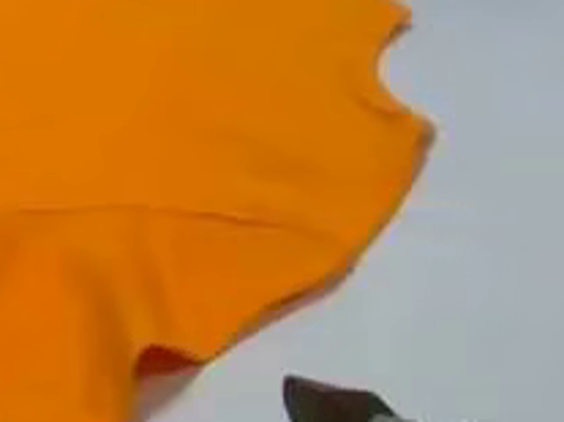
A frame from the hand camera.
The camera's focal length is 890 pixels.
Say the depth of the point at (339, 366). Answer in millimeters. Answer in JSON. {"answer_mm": 321}
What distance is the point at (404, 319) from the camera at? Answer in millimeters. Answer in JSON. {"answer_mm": 344}
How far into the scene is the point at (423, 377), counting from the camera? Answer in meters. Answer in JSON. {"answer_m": 0.320}
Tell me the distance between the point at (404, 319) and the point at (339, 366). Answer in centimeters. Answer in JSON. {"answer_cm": 3.6}
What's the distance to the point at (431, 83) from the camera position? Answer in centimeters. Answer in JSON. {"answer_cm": 50.7}
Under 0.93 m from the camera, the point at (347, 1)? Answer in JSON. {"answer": true}
